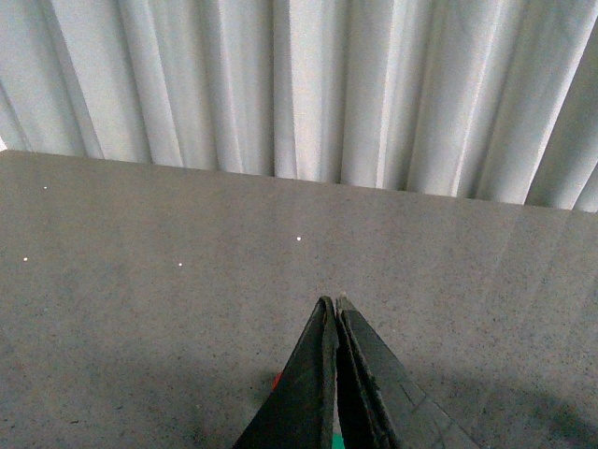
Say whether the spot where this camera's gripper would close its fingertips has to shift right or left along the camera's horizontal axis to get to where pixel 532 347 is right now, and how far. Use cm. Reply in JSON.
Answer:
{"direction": "right", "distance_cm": 24.2}

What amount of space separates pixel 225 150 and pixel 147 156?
20.2 cm

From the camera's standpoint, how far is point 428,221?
63.4 centimetres

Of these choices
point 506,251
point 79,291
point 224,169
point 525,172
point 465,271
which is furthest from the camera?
point 224,169

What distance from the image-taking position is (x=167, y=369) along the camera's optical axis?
0.370 metres

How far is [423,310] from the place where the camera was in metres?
0.444

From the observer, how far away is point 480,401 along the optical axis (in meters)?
0.341

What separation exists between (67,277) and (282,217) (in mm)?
324

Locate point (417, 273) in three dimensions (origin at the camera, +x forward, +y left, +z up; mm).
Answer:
(505, -161, -59)

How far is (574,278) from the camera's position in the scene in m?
0.499

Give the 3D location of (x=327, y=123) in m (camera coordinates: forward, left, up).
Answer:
(0.685, -0.053, 0.196)

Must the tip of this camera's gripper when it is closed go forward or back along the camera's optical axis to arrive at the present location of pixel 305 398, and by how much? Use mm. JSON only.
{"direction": "back", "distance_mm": 38}

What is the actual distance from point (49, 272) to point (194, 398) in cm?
30.4

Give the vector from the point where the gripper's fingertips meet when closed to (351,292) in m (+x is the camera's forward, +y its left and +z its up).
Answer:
(0.369, -0.058, -0.057)

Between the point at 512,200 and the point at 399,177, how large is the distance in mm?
210

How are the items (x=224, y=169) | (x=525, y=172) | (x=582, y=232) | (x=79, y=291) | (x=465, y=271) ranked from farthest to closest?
(x=224, y=169), (x=525, y=172), (x=582, y=232), (x=465, y=271), (x=79, y=291)

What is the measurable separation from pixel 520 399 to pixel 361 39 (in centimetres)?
52.6

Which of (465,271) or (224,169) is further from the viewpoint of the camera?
(224,169)

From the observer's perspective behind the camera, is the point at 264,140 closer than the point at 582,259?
No

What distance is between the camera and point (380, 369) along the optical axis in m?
0.071

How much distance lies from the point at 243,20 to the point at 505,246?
0.552 m

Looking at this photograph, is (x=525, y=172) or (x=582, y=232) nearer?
(x=582, y=232)

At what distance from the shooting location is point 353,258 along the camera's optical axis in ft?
1.748

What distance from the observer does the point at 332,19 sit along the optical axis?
0.587 metres

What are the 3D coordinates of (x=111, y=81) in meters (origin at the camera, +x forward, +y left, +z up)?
(0.712, 0.360, 0.285)

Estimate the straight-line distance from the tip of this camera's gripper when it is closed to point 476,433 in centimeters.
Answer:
29.9

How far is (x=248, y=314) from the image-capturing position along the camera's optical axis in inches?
17.15
